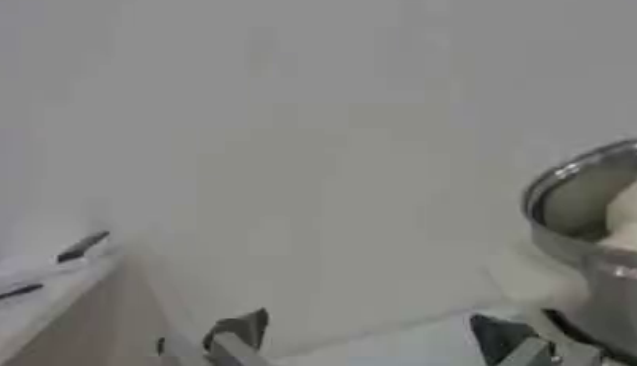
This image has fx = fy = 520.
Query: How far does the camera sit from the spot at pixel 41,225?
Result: 71.6 centimeters
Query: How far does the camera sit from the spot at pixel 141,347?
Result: 75.3 centimeters
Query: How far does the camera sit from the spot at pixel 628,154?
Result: 46.0 centimeters
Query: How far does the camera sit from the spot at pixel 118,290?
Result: 72.4 centimeters
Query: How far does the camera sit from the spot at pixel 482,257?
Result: 68.2 centimeters
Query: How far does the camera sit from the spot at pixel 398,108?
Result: 64.5 centimeters
